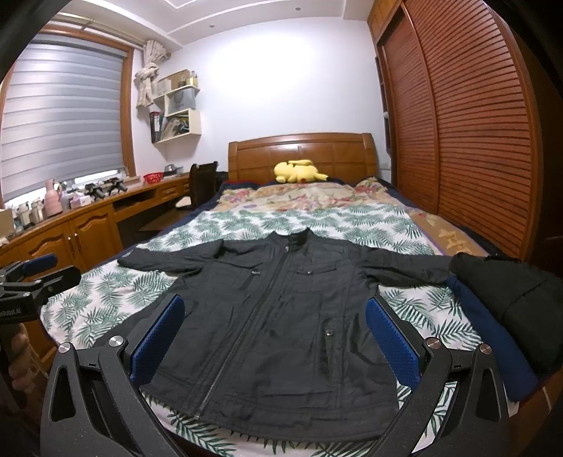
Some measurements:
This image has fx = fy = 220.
pixel 325,270 distance to camera (cm) ... 57
depth reading for pixel 257,193 (cm) ... 176
closest to lens, pixel 105,191 or pixel 223,109 ... pixel 105,191
which farther pixel 343,273 vs pixel 307,200 ... pixel 307,200
distance from pixel 257,193 to pixel 325,270 (cm) ... 130
camera-to-pixel 378,173 distance (cm) ... 197
pixel 105,191 / pixel 343,273 distance (cm) ... 181
